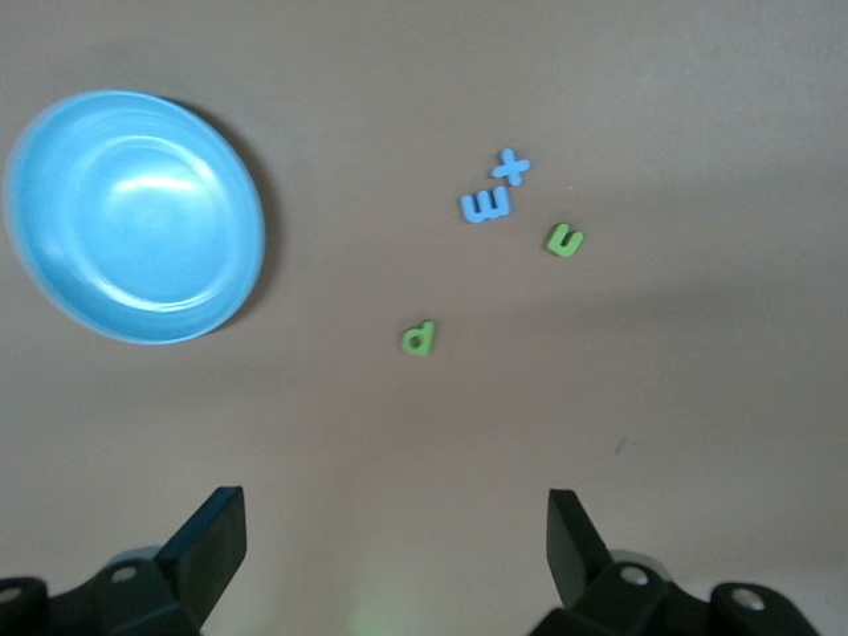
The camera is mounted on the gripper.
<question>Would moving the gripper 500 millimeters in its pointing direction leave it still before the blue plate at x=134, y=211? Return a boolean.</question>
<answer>false</answer>
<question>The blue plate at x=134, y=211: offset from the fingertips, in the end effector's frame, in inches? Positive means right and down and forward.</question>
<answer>-9.1, -5.2, 10.5</answer>
